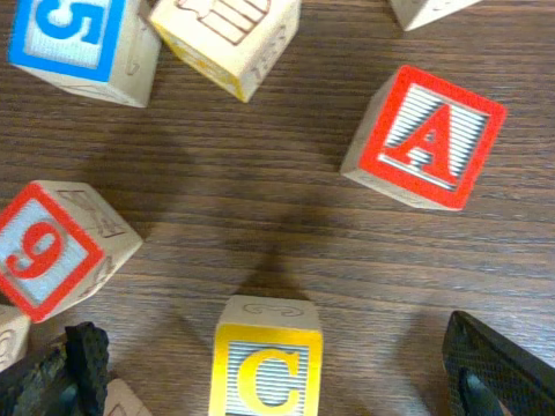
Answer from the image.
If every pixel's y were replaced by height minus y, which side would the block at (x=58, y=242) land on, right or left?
Left
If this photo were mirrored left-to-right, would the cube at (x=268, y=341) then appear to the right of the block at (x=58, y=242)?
No
